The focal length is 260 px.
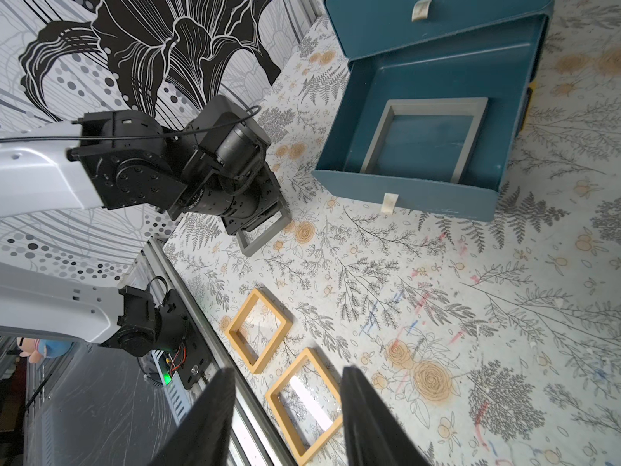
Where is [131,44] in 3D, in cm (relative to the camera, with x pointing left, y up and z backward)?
(37.0, 36.2, -50.4)

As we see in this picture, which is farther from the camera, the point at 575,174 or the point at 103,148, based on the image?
the point at 575,174

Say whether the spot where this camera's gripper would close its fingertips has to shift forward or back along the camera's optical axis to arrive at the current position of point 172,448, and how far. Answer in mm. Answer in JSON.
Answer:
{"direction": "back", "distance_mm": 38}

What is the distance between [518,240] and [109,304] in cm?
53.1

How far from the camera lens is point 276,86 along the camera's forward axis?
67.4 centimetres

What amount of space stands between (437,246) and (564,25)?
1.093 ft

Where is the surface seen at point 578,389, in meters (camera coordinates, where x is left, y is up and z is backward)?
(-0.239, -0.131, -0.257)

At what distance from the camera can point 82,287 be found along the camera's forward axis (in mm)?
328

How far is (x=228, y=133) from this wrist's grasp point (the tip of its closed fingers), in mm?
243

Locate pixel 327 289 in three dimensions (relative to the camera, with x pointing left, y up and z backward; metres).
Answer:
(-0.025, -0.081, -0.401)

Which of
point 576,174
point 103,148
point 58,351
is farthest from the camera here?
point 58,351

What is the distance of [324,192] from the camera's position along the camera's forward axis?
1.556 ft

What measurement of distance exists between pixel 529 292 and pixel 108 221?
0.809 metres

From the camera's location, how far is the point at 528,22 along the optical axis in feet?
0.906

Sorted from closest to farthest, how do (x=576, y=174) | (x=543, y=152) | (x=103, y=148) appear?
(x=103, y=148) < (x=576, y=174) < (x=543, y=152)

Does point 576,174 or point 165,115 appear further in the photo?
point 165,115

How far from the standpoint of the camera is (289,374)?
1.202ft

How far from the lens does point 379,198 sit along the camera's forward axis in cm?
32.1

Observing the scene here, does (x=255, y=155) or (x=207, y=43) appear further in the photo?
(x=207, y=43)

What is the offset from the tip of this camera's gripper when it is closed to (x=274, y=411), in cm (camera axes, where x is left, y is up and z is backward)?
(4.2, -17.6, -25.7)

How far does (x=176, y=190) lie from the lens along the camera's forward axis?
25.5 centimetres

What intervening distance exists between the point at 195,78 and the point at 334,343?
2.084 feet

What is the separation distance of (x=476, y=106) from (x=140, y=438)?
0.710 meters

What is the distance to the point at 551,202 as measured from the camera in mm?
318

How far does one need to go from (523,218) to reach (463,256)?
7.3 centimetres

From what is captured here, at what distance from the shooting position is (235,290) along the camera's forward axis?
48.4cm

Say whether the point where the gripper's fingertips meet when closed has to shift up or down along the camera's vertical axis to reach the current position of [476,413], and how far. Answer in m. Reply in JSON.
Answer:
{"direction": "down", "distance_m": 0.119}
